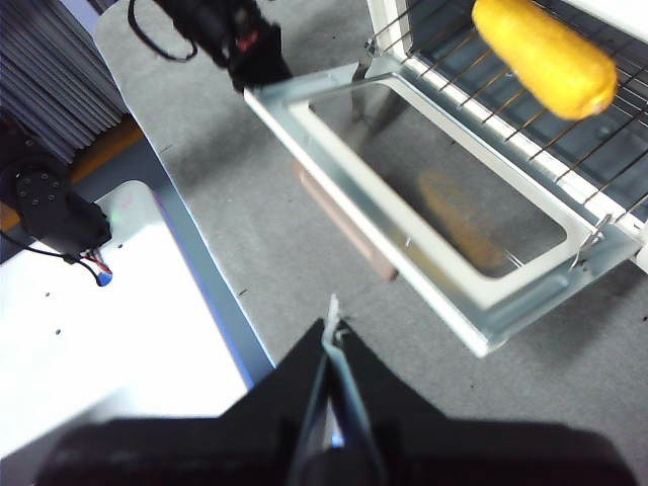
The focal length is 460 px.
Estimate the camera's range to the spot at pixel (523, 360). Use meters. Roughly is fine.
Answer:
0.35 m
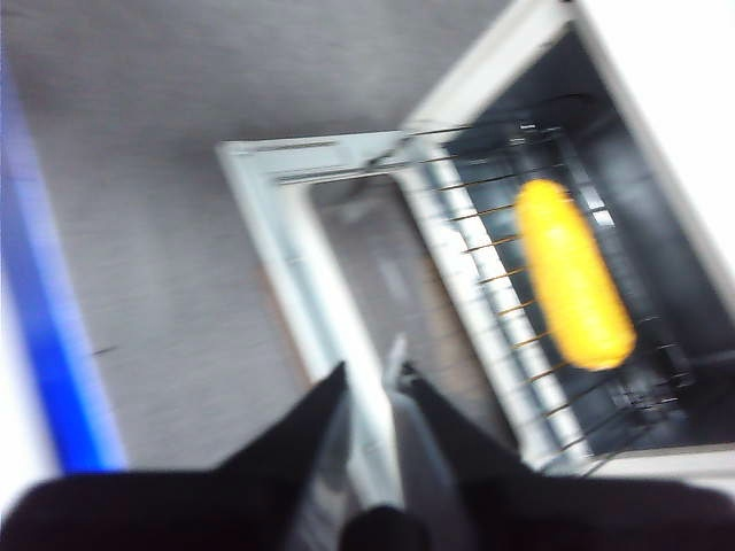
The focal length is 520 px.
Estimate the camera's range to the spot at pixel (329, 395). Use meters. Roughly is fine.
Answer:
0.11 m
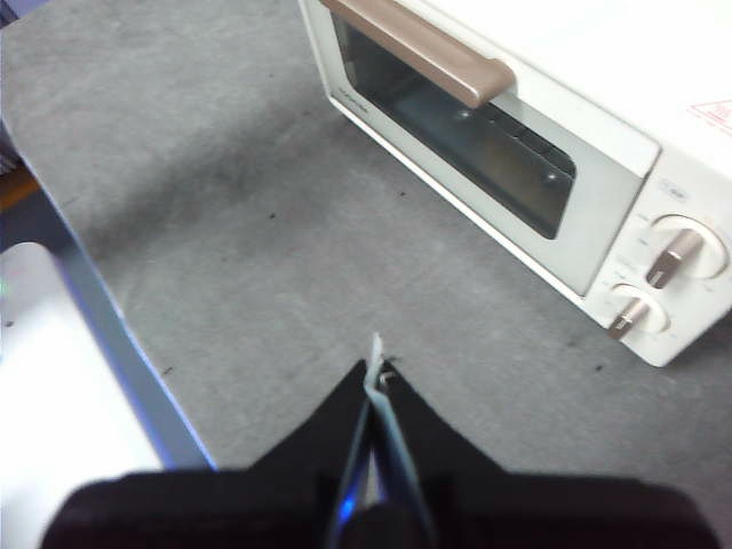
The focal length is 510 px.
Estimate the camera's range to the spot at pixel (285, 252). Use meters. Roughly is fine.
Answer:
0.45 m
